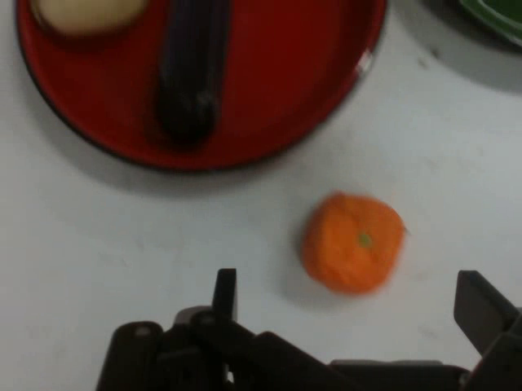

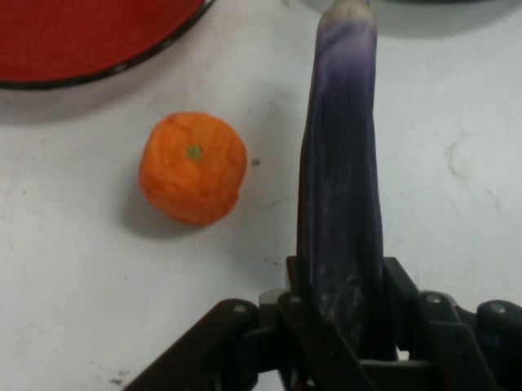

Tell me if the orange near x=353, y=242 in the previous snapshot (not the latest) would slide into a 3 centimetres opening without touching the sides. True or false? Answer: False
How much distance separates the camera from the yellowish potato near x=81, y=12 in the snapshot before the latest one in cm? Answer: 31.6 centimetres
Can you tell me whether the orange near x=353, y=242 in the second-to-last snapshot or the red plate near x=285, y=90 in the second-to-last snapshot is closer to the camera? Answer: The orange
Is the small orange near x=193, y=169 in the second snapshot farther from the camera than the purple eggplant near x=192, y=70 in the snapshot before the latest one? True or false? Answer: False
